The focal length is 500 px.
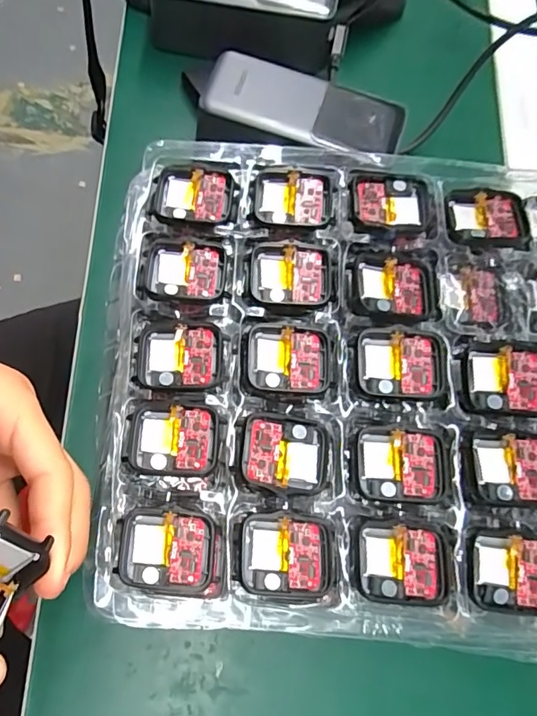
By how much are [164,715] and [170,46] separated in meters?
0.471

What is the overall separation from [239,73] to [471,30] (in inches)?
8.34

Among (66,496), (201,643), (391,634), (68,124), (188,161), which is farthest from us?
(68,124)

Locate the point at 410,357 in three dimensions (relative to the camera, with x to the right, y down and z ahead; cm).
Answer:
(6.7, 0.5, 27.9)

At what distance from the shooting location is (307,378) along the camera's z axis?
10.57 inches

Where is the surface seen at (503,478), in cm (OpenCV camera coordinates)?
(11.0, 6.4, 26.4)

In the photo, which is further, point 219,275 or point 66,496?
point 219,275

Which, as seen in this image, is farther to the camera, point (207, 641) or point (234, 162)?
point (234, 162)

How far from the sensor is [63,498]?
0.174 m

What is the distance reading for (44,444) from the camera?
0.591 ft

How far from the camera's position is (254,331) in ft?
0.893

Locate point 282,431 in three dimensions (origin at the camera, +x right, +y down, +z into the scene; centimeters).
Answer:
(0.3, 3.9, 24.9)

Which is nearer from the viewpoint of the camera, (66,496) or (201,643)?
(66,496)

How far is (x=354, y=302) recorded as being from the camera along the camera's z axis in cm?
28.5

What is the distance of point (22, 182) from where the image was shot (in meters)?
1.183

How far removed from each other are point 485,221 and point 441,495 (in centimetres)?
16.6

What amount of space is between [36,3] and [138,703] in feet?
5.521

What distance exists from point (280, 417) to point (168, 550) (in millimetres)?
85

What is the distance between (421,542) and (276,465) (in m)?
0.077

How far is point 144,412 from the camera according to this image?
0.796ft

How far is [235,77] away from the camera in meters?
0.363

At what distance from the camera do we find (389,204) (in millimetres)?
323

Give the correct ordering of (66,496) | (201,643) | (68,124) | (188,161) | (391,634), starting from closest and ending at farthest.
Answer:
1. (66,496)
2. (391,634)
3. (201,643)
4. (188,161)
5. (68,124)
